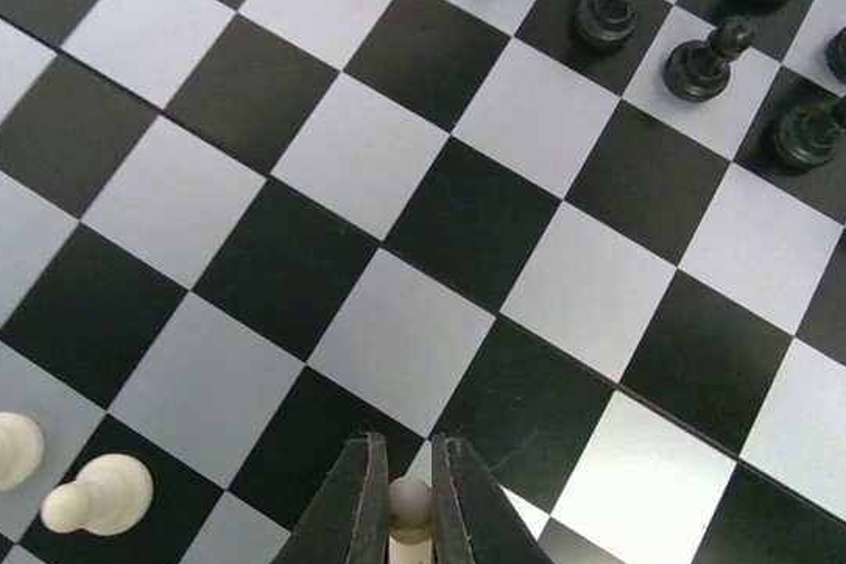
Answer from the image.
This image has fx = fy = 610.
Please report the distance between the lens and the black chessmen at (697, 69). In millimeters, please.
146
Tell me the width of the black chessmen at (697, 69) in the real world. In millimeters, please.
13
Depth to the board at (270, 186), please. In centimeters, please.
14.5
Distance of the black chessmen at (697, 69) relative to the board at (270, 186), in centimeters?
10.6
